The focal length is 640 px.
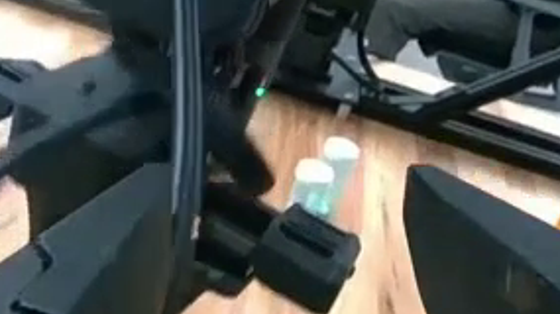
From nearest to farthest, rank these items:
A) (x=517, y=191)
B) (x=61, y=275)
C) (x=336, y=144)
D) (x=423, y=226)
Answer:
(x=61, y=275), (x=423, y=226), (x=336, y=144), (x=517, y=191)

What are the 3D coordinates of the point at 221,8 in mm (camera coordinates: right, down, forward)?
(-16, -41, 171)

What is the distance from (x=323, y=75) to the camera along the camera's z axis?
69.1 centimetres

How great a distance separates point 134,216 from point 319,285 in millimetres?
177

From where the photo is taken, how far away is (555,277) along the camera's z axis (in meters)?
0.071

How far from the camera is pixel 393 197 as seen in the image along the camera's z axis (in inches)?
23.26

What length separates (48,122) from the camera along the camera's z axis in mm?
197

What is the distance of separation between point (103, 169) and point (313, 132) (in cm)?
45.8

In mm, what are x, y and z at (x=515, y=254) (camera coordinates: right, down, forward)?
(27, 11, 76)

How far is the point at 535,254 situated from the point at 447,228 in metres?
0.017

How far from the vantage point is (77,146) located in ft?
0.628

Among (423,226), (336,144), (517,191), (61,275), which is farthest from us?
(517,191)

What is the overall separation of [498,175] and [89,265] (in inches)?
26.16

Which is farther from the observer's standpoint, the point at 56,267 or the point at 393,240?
the point at 393,240

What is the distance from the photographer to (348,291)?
1.533ft

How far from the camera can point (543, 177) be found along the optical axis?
0.714 m

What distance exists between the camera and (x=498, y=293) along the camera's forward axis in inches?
3.13

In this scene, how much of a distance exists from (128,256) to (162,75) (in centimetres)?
12.1

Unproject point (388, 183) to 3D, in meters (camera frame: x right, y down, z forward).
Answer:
(0.099, 0.023, 0.607)

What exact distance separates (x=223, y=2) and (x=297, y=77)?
51.6 centimetres

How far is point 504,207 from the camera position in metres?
0.090

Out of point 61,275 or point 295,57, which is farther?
point 295,57

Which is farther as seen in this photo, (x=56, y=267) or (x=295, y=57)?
(x=295, y=57)
